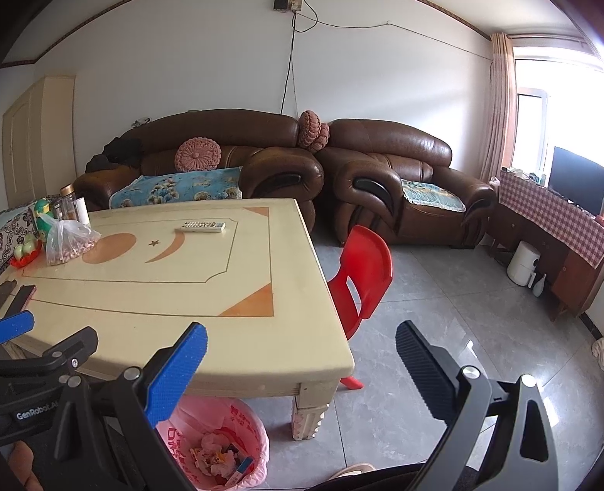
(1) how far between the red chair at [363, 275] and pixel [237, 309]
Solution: A string stretched from the red chair at [363, 275] to pixel [237, 309] would measure 37.9 centimeters.
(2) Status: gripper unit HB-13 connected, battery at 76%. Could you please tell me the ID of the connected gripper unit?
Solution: HB-13
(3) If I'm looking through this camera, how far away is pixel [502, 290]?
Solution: Relative to the camera, pixel [502, 290] sits at a depth of 124.2 centimeters.
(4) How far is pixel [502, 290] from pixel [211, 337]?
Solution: The Euclidean distance from pixel [502, 290] to pixel [211, 337] measures 184.9 centimeters.
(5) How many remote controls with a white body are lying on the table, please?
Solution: One
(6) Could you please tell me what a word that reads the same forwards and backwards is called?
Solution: A palindrome
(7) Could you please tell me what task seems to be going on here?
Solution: Possibly tidying a living room
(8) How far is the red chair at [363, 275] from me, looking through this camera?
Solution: Seen from the camera, the red chair at [363, 275] lies at a depth of 65.1 centimeters.
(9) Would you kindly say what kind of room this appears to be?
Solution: A living room
